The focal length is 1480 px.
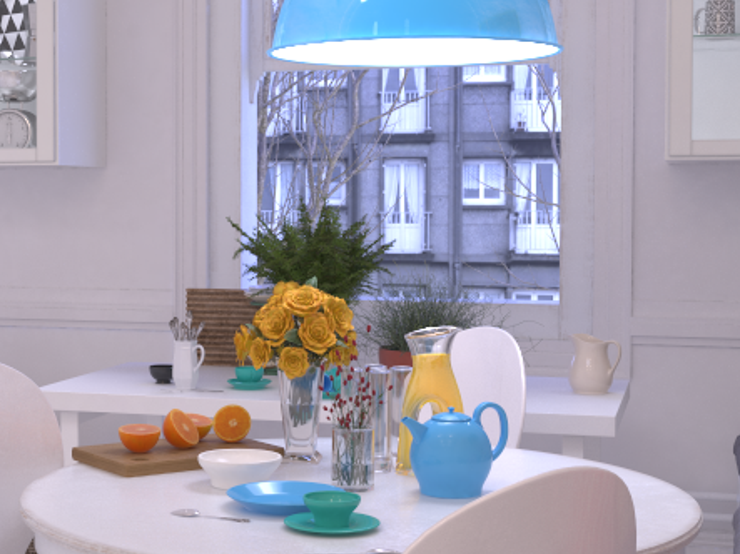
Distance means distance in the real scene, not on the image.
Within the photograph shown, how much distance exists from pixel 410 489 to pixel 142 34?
267 centimetres

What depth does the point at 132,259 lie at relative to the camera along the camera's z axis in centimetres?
488

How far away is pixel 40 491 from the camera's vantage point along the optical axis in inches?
98.2

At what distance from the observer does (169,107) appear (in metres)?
4.83

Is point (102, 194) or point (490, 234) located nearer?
point (102, 194)

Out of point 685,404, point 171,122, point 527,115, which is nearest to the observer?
point 685,404

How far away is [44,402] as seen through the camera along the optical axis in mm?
2772

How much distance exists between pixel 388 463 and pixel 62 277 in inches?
97.4

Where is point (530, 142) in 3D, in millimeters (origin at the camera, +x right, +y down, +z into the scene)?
(835, -709, 7921)

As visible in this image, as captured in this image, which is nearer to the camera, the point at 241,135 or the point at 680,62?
the point at 680,62

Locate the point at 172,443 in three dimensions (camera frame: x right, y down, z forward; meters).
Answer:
(-0.37, 0.32, 2.79)

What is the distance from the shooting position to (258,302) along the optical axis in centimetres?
432

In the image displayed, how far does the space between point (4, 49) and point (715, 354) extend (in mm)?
2344

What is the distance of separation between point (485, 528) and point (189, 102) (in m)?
3.43

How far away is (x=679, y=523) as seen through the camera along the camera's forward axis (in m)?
2.36

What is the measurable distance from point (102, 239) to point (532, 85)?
3.58m

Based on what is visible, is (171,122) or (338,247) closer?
(338,247)

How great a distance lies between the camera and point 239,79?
4809 millimetres

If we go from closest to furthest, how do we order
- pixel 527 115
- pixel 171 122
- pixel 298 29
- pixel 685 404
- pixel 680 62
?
pixel 298 29 < pixel 680 62 < pixel 685 404 < pixel 171 122 < pixel 527 115

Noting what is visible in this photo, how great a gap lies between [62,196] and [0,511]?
2396 mm

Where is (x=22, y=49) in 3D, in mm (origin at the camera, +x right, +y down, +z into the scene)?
(-1076, -708, 4504)

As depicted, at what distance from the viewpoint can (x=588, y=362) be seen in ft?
12.9

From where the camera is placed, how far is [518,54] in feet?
9.99
